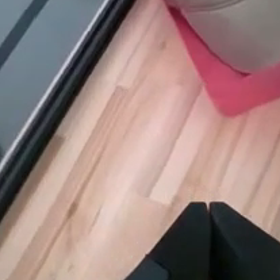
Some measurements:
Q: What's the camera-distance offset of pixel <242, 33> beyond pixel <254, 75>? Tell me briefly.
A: Roughly 5.8 centimetres.
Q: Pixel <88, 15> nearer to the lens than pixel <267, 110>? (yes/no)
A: No.
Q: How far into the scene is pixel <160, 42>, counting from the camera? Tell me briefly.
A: Estimated at 50.4 centimetres.
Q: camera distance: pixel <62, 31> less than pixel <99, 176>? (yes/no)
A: No.
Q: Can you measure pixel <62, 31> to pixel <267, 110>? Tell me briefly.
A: Estimated: 144.4 centimetres.
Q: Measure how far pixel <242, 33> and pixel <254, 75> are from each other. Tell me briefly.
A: I get 7.7 centimetres.
